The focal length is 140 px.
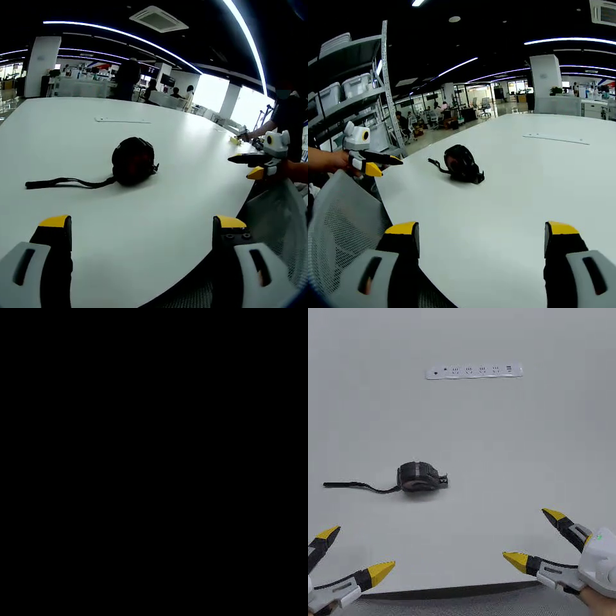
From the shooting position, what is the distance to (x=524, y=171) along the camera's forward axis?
1.046ft

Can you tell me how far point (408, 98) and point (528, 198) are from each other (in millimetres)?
6025

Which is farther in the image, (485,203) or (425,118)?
(425,118)

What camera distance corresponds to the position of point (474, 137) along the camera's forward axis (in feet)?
2.276

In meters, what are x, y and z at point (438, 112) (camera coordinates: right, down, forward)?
(-0.975, -1.668, 5.355)

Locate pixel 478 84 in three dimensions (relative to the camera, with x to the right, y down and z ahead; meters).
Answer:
(0.577, -2.847, 5.107)

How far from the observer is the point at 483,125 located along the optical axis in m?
0.919

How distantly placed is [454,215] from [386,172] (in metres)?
0.460

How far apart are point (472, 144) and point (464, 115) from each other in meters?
4.438

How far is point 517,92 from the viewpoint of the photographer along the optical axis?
4.765m

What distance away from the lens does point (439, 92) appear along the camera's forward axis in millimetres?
5490

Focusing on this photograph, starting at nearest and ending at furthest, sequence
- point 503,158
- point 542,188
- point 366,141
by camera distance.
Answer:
point 542,188 < point 366,141 < point 503,158

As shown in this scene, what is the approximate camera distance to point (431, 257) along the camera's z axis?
168mm

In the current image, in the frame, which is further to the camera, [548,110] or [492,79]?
[492,79]

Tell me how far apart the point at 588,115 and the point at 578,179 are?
2.982 meters

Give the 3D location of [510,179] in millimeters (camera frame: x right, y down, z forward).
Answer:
(113, 60, 307)

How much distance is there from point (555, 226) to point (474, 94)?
578.1cm

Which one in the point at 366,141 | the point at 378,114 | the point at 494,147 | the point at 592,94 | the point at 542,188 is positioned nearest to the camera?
the point at 542,188

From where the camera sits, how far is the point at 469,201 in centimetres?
27.5

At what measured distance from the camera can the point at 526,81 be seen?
4.493m

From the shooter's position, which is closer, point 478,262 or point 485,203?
point 478,262

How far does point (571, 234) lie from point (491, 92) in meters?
5.752

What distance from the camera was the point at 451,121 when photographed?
15.197 ft
